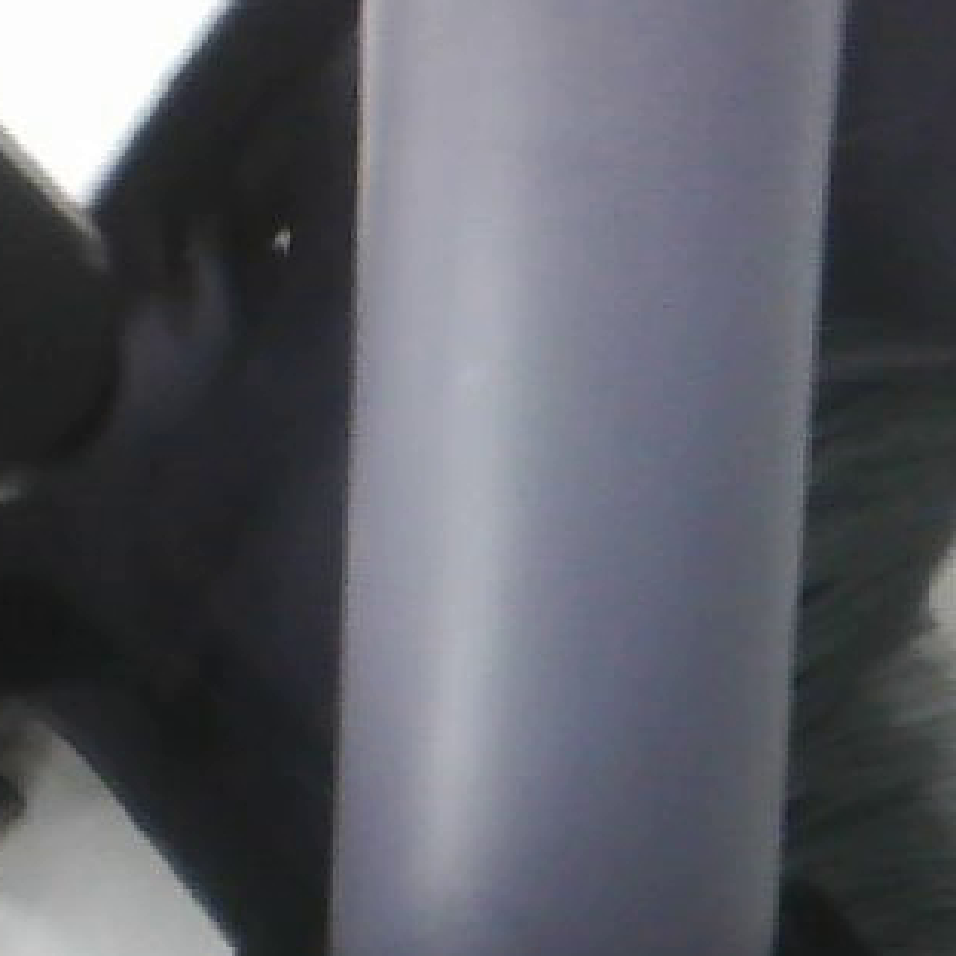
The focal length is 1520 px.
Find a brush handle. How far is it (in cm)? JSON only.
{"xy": [587, 529], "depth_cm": 8.9}
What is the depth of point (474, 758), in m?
0.091
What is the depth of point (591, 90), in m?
0.088
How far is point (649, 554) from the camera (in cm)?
9.0
